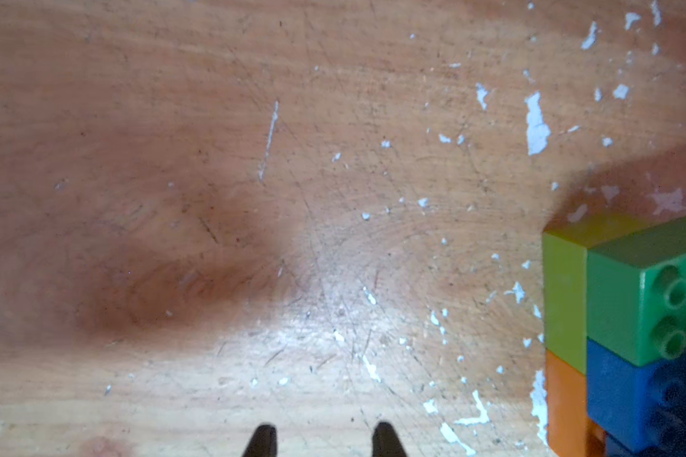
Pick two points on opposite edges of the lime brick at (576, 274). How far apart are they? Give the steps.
Physical size ~ 5.3 cm
Edge pixels: (546, 347), (602, 213)
Size in the image = sqrt((602 - 546)**2 + (347 - 213)**2) = 145 px
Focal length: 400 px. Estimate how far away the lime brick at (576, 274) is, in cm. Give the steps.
Depth = focal length * physical size / size in the image = 400 * 5.3 / 145 = 14.6 cm
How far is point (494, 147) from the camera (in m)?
0.137
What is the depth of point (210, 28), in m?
0.107
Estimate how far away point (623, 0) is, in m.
0.137
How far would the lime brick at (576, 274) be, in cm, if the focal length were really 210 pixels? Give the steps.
Depth = focal length * physical size / size in the image = 210 * 5.3 / 145 = 7.7 cm
